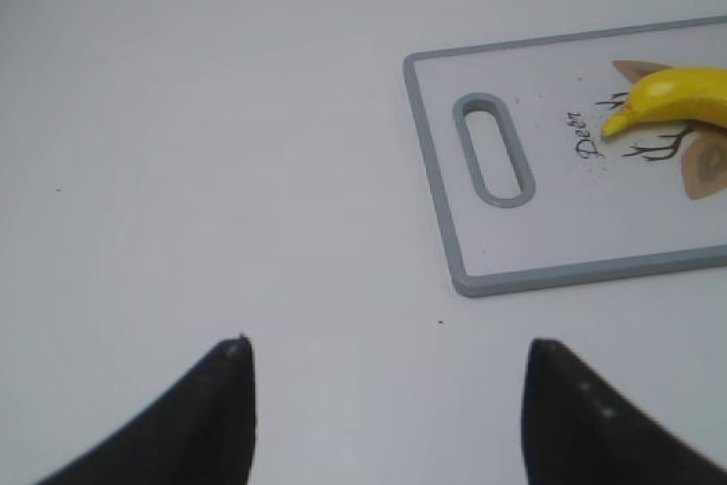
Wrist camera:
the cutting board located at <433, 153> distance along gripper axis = 351 millimetres
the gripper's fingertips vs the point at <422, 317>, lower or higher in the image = lower
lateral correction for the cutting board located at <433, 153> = right
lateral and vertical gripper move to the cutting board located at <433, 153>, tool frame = 36 millimetres right / 50 millimetres down
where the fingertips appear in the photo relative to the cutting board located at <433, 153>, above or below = below
